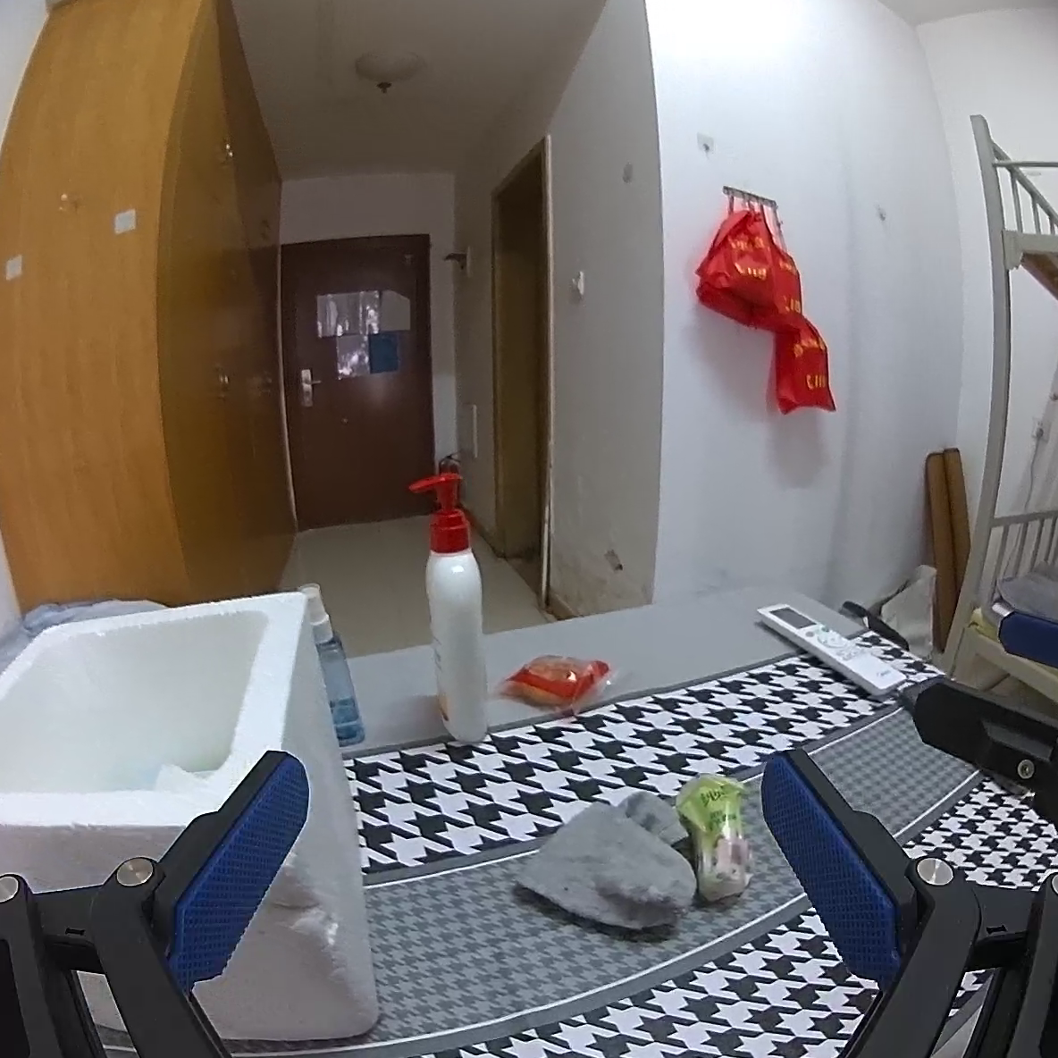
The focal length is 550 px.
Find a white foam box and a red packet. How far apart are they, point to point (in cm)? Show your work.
White foam box: at (110, 732), depth: about 24.5 cm
Red packet: at (555, 676), depth: about 45.3 cm
Gap in the image plane: about 26.7 cm
Depth gap = 45.3 - 24.5 = 20.8 cm
Distance = sqrt(gap in the image plane^2 + depth gap^2) = sqrt(26.7^2 + 20.8^2) = 33.8 cm
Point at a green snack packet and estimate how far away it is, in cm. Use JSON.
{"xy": [717, 834], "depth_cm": 26.9}
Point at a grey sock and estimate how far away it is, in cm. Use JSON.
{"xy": [606, 870], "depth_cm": 27.1}
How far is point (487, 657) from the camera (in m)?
0.530
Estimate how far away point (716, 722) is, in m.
0.423
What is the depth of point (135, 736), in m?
0.254
